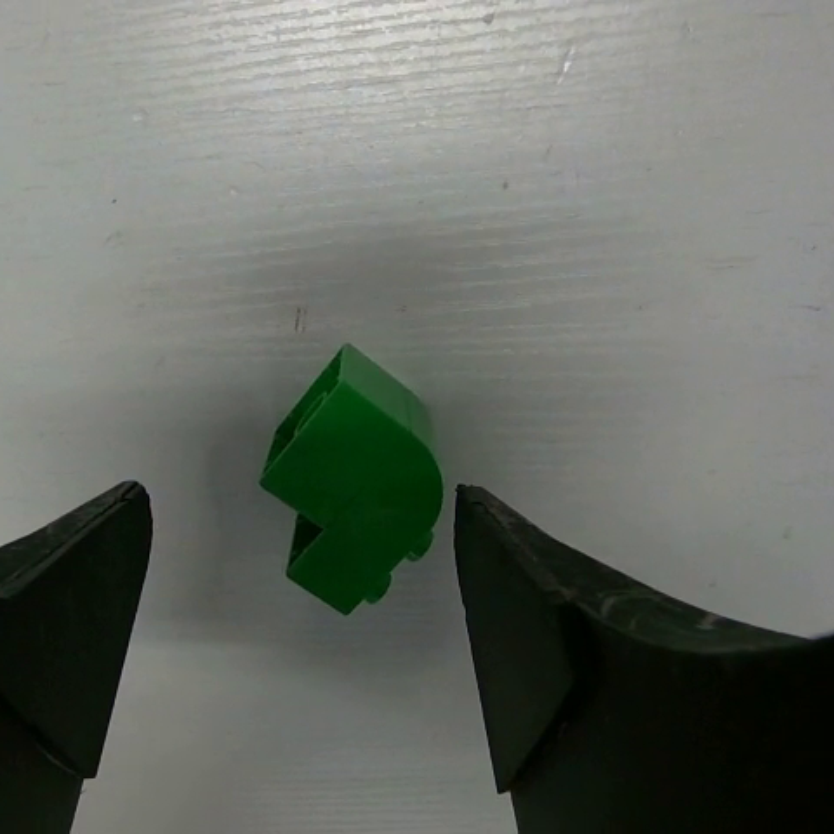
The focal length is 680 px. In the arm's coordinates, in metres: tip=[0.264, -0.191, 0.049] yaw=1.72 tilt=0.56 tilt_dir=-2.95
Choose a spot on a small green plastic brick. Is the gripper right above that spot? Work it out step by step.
Small green plastic brick: pixel (350, 464)
Spot straight below the gripper: (301, 489)
Error right in the picture ≈ 0.011 m
Error up in the picture ≈ 0.006 m
Picture right, in the arm's axes = (cos(yaw), sin(yaw)) = (cos(1.72), sin(1.72)) = (-0.149, 0.989)
Picture up, in the arm's axes = (-sin(yaw), cos(yaw)) = (-0.989, -0.149)
Move = error right × picture right + error up × picture up = 0.011 × (-0.149, 0.989) + 0.006 × (-0.989, -0.149) = (-0.008, 0.010) m
Target = tip + move = (0.264, -0.191) + (-0.008, 0.010) = (0.256, -0.181) m
Distance to move = √((-0.008)² + 0.010²) = 0.013 m
Lined up (within 0.02 m)? 0.013 < 0.02, so yes
